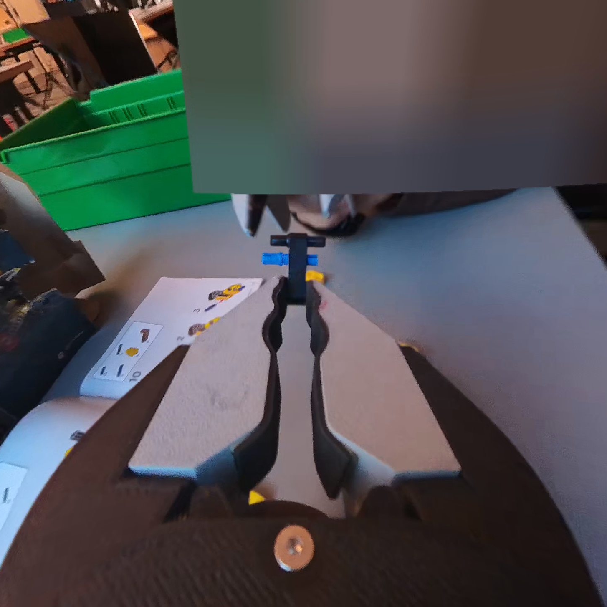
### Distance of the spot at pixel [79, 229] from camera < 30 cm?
no

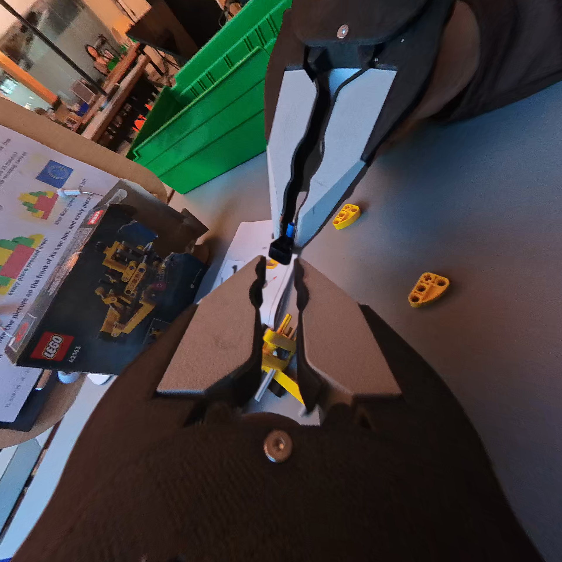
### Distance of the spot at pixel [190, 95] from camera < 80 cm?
yes

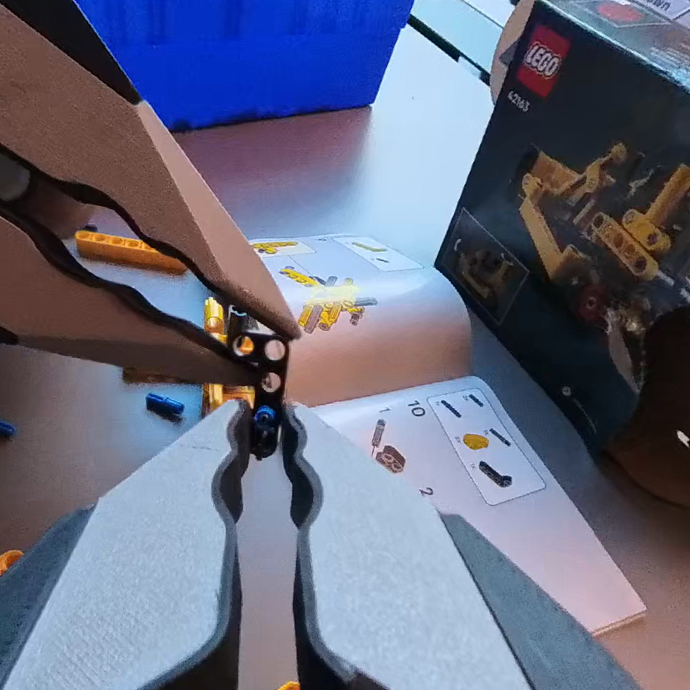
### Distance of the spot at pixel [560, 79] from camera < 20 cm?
no

